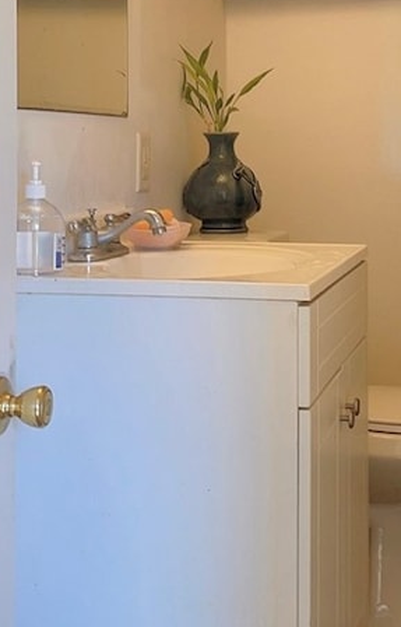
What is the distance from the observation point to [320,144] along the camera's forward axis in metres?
2.87

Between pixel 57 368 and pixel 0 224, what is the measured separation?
1.46 ft

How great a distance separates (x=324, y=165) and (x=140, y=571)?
1597mm

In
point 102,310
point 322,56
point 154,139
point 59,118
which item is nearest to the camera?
point 102,310

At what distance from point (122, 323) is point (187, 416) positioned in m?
0.15

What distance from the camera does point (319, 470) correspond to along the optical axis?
1.52 metres

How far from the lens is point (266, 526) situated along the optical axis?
147 centimetres

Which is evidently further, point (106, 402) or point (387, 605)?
point (387, 605)

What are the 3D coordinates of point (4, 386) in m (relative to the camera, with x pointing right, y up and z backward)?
(-0.19, -0.07, -1.11)

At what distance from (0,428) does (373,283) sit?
6.27 feet

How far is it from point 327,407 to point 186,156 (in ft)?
3.68

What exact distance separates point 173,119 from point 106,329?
3.49 ft

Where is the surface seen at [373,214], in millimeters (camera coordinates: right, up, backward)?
(461, 260, -2857)

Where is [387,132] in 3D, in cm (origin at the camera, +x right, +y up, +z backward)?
(50, 48, -281)

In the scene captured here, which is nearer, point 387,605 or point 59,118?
point 59,118

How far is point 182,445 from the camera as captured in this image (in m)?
1.48

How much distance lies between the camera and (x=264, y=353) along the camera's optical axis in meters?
1.44

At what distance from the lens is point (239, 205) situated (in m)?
2.38

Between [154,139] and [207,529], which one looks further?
[154,139]

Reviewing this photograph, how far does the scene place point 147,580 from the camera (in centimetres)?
152

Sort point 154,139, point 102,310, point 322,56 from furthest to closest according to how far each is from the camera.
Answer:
point 322,56
point 154,139
point 102,310

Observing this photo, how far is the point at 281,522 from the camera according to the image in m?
1.47

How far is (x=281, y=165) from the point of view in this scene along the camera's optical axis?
2908 millimetres
